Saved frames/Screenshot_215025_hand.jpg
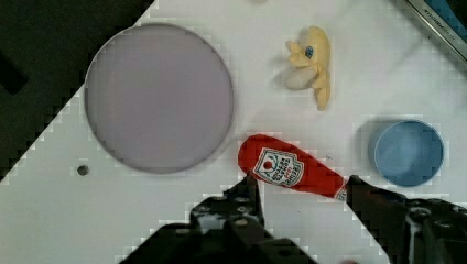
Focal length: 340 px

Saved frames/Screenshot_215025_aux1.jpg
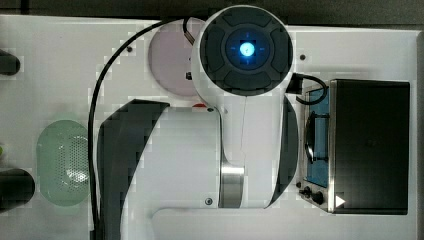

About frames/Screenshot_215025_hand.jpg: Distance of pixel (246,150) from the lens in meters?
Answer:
0.534
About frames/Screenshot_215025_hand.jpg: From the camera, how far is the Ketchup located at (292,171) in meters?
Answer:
0.525
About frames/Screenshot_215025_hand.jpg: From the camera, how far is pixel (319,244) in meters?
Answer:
0.581
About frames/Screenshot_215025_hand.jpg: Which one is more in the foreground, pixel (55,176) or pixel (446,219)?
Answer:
pixel (446,219)
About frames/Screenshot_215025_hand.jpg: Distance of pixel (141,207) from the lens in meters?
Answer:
0.563
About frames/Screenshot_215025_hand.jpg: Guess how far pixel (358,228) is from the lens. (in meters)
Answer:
0.583
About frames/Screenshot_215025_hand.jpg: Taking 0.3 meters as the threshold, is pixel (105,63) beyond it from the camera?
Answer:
yep
